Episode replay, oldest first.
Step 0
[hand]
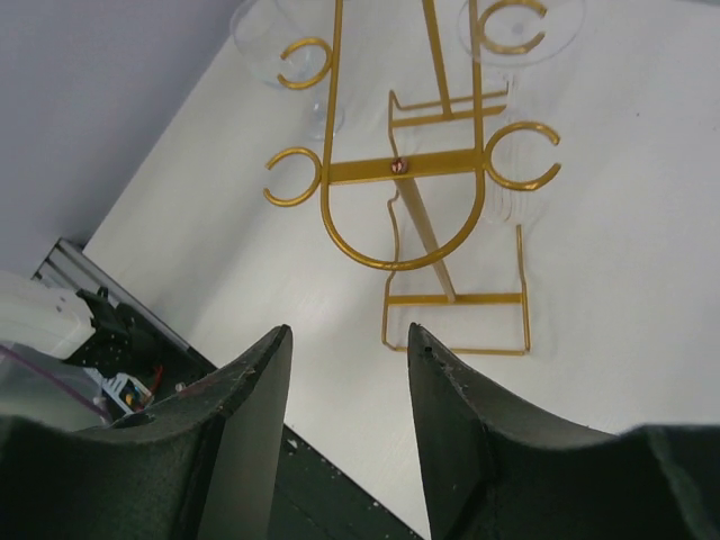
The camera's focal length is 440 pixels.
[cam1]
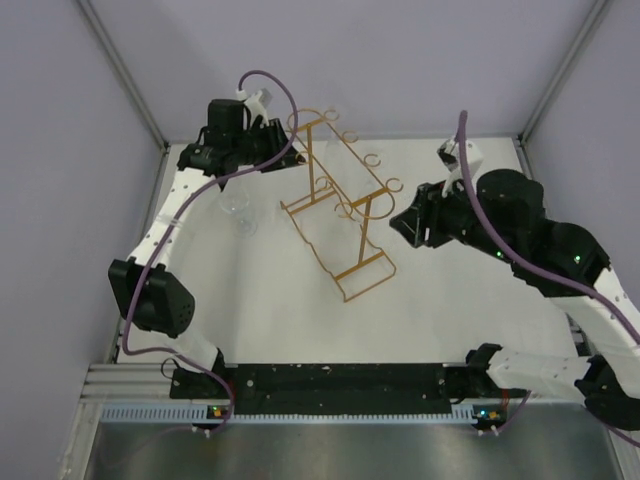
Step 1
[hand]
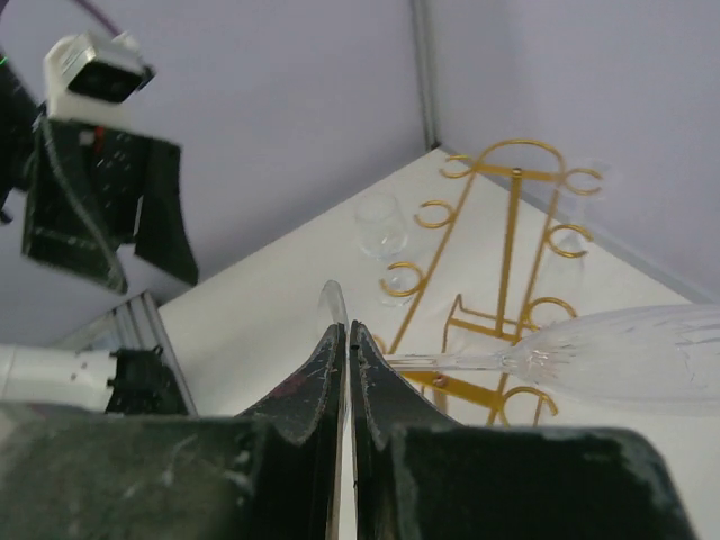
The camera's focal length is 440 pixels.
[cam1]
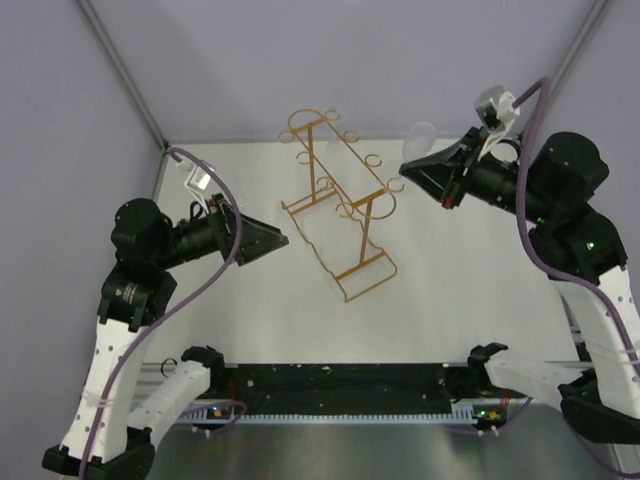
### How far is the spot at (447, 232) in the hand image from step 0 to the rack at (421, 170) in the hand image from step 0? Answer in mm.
344 millimetres.

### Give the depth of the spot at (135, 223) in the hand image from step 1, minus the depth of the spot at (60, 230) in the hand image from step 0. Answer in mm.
-398 millimetres.

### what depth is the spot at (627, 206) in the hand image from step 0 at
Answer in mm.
490 millimetres.

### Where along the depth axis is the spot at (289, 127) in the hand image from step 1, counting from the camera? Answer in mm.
858 millimetres.

